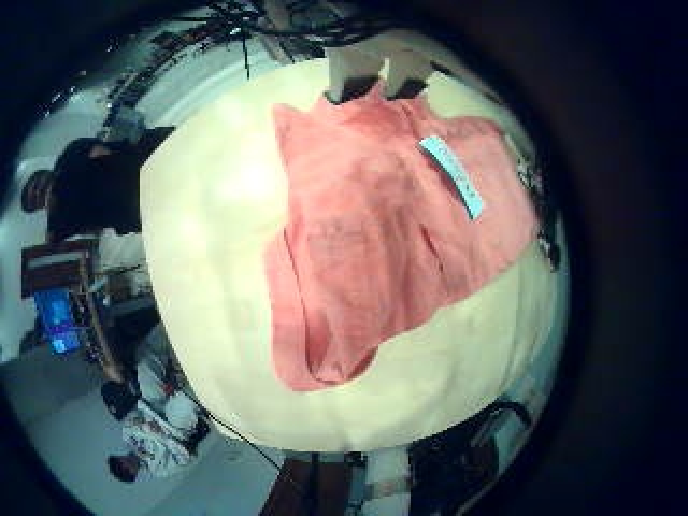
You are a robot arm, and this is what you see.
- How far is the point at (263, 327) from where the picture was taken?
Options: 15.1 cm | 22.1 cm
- 22.1 cm
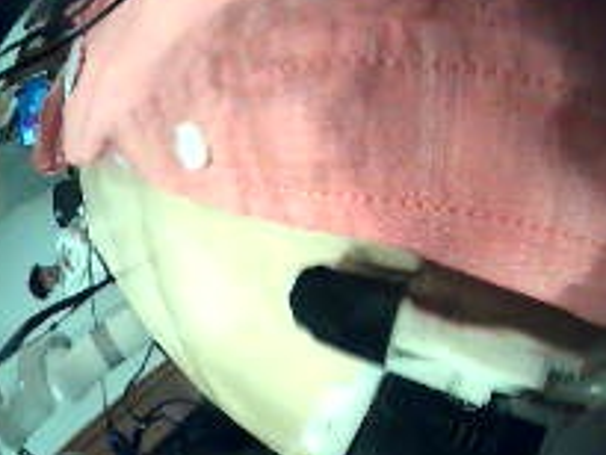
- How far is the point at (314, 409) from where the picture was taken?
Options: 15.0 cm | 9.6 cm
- 9.6 cm
